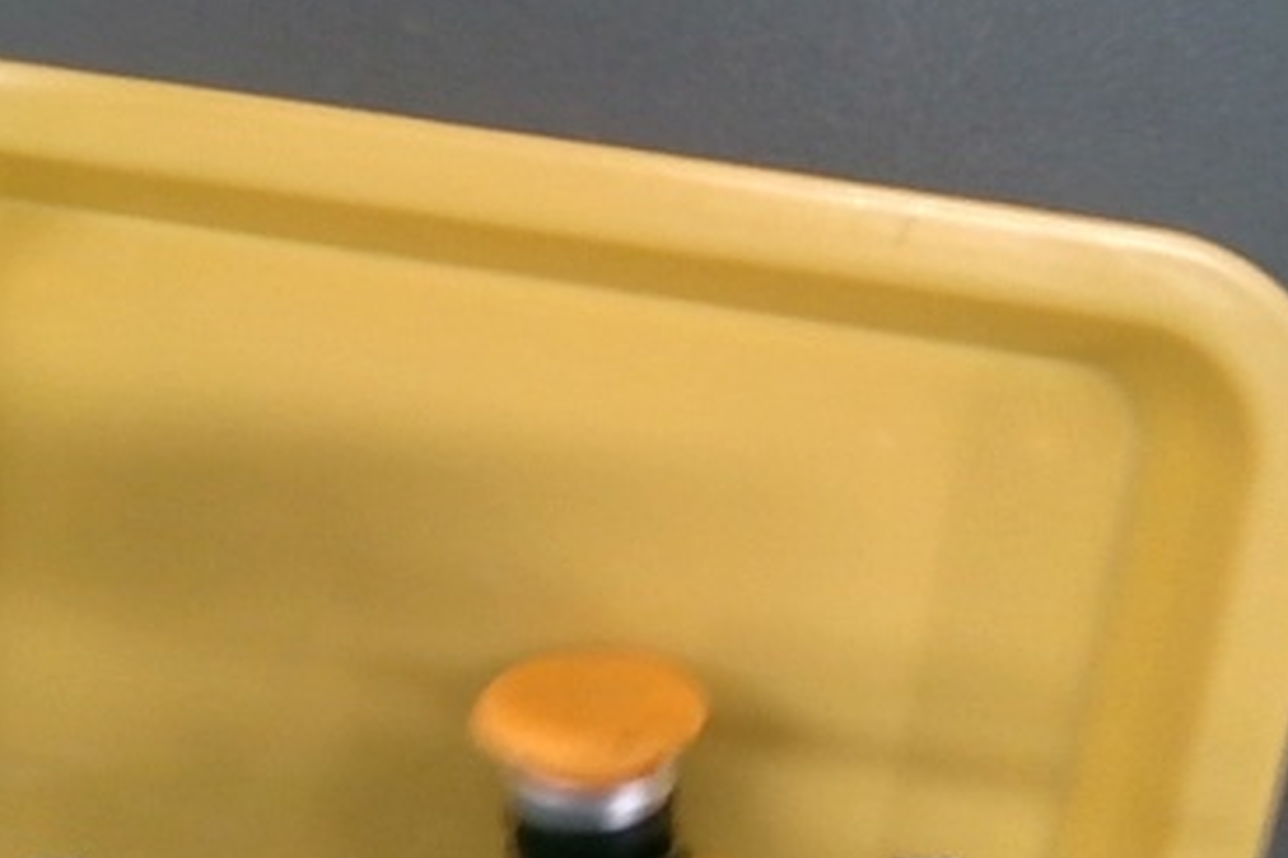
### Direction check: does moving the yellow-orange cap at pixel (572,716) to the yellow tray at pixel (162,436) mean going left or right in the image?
left

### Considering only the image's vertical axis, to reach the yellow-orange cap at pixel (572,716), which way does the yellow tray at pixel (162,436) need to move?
down

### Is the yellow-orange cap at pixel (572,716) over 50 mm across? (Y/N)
N

